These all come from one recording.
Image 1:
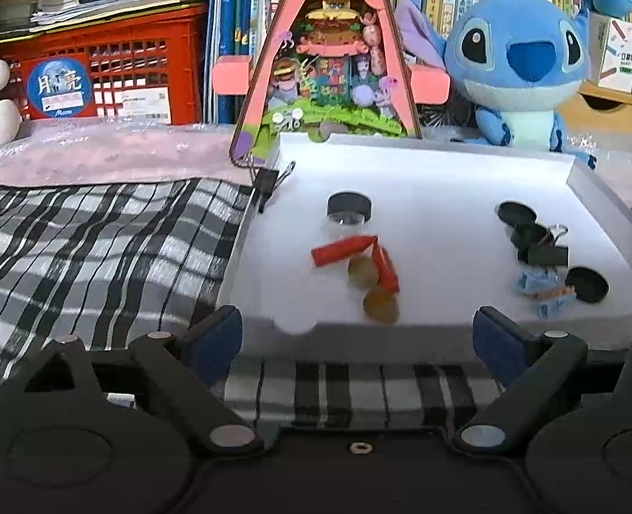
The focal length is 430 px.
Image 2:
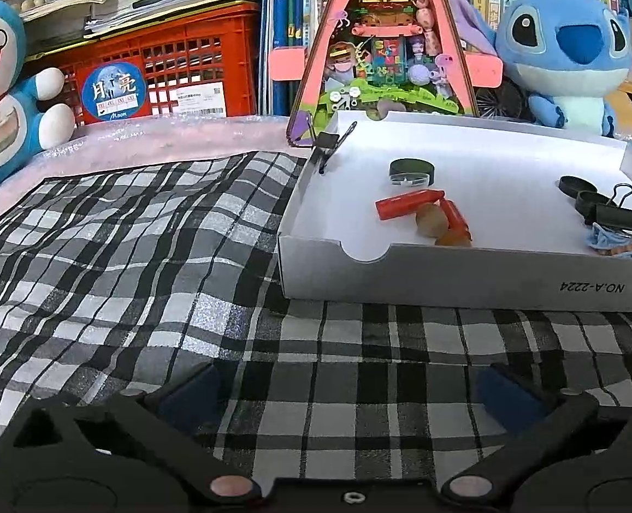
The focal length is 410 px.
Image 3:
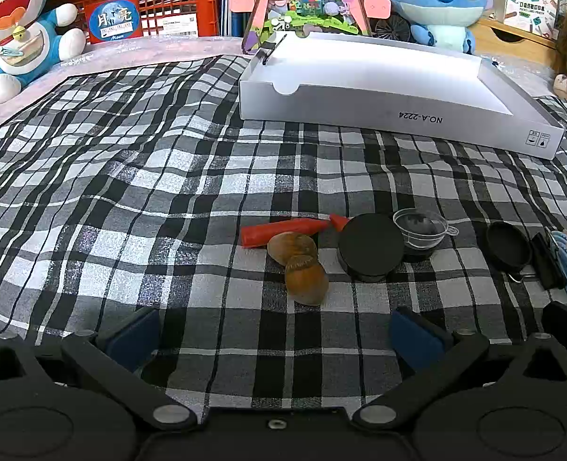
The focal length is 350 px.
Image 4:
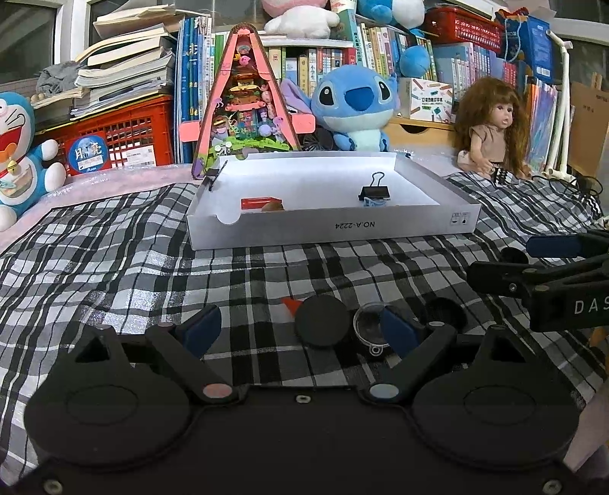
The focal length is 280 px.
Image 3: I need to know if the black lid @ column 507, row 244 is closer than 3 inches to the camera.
no

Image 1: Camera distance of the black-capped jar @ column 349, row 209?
around 12.4 inches

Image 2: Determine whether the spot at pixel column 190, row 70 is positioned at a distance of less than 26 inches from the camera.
yes

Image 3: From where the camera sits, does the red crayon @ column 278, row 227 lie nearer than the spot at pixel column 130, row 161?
yes

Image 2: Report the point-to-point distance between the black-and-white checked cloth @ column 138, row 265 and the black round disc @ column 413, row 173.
around 7.5 inches

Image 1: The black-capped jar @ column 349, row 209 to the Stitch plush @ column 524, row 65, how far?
around 8.1 inches

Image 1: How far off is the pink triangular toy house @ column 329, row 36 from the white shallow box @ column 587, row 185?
around 11.0 inches

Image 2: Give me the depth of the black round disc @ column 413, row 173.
around 11.0 inches

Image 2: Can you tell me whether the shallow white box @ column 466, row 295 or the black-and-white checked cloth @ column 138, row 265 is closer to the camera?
the shallow white box

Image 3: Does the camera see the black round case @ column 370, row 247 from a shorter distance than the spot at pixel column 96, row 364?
no

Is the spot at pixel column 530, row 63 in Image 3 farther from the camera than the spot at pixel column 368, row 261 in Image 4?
yes

